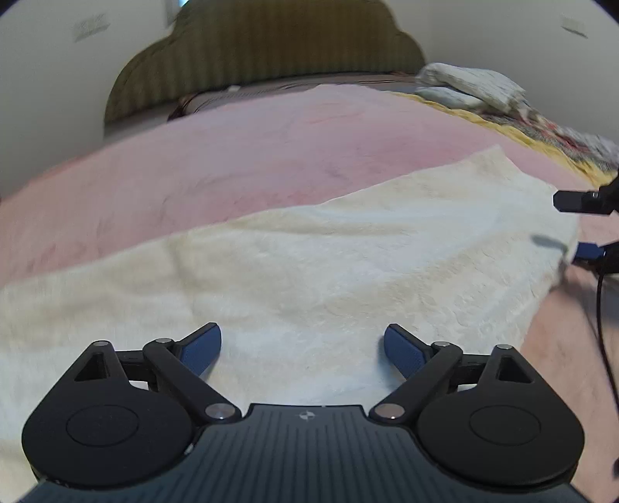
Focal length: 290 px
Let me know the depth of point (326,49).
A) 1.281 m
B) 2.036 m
A
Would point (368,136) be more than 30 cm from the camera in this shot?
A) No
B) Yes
B
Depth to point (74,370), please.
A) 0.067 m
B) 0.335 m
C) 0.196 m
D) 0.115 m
A
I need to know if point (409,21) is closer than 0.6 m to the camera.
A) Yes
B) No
B
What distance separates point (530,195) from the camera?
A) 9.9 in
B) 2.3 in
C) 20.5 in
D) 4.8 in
A
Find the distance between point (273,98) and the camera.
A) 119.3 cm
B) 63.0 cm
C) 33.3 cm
B
